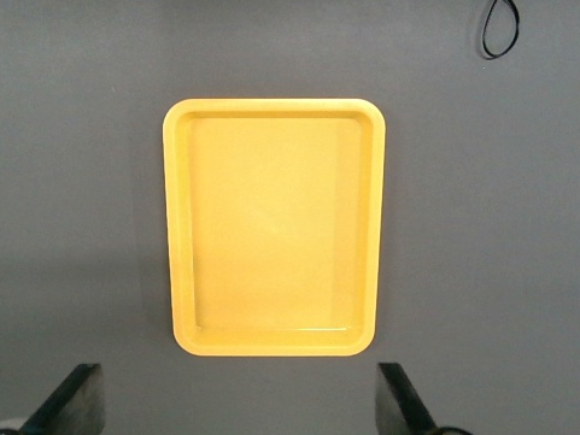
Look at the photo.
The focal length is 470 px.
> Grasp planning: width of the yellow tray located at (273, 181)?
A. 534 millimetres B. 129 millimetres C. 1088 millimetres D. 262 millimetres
D. 262 millimetres
